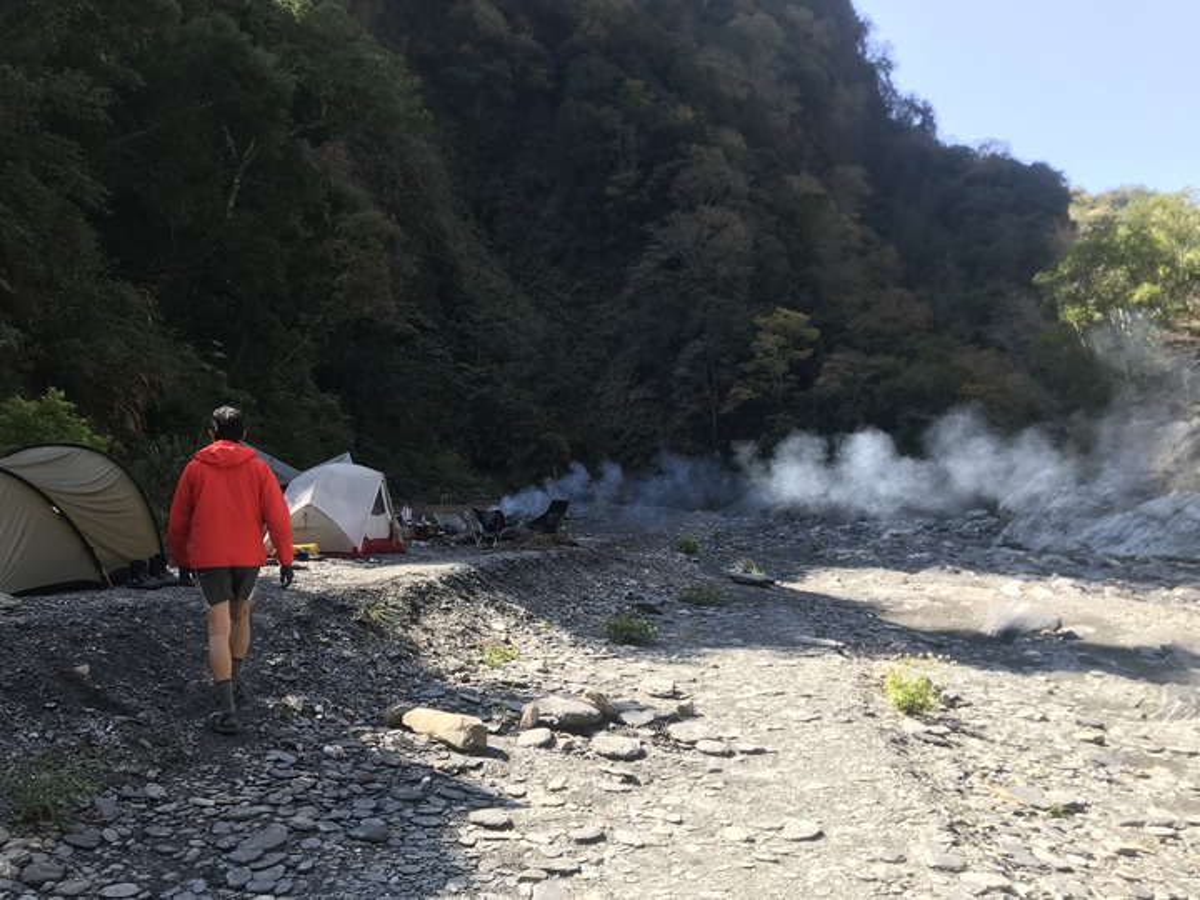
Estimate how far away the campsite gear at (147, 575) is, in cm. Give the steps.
Edges: (128, 574), (163, 574)
Physical size ~ 34.0 cm
Size in pixels = 163 - 128 = 35 px
Focal length ~ 890 px
Distance from the camera = focal length * physical size / size in pixels = 890 * 34.0 / 35 = 864.6 cm
